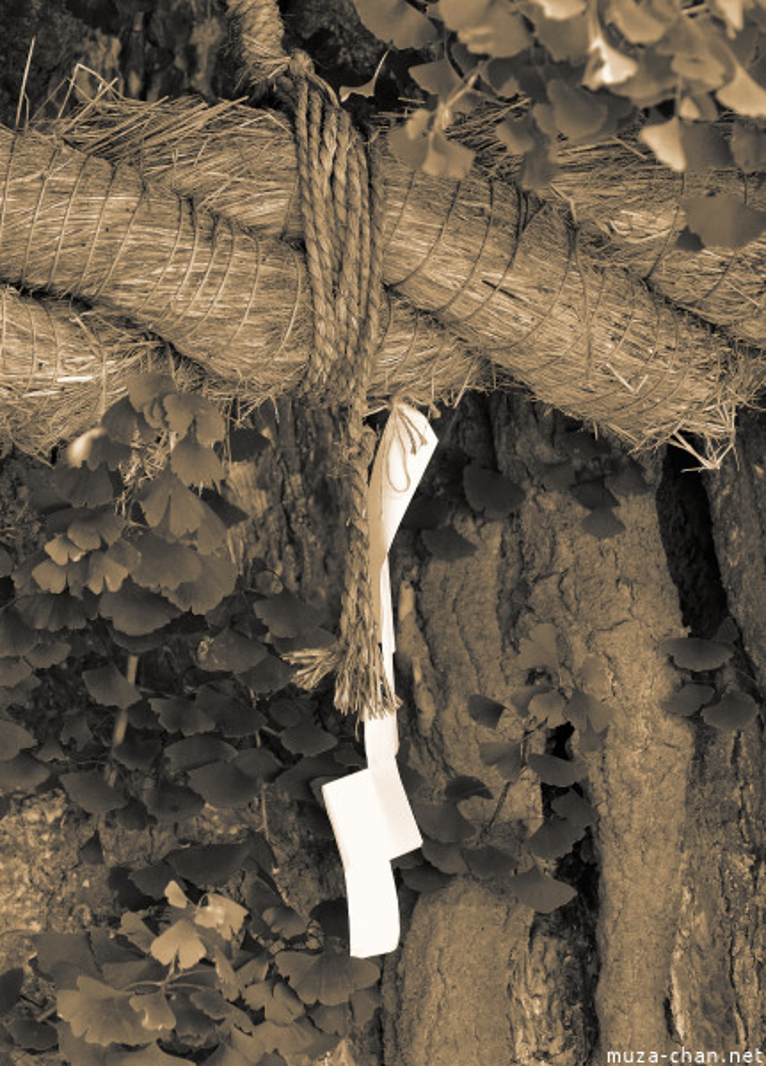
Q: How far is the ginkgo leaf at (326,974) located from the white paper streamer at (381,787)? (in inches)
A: Roughly 5.3 inches
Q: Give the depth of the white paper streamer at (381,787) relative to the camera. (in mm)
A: Roughly 1393 millimetres
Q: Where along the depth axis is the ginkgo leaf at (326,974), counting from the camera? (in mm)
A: Roughly 1419 millimetres
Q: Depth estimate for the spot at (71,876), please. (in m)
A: Roughly 1.536 metres
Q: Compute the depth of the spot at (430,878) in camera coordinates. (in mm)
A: Roughly 1497 millimetres
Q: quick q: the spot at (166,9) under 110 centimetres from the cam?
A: No
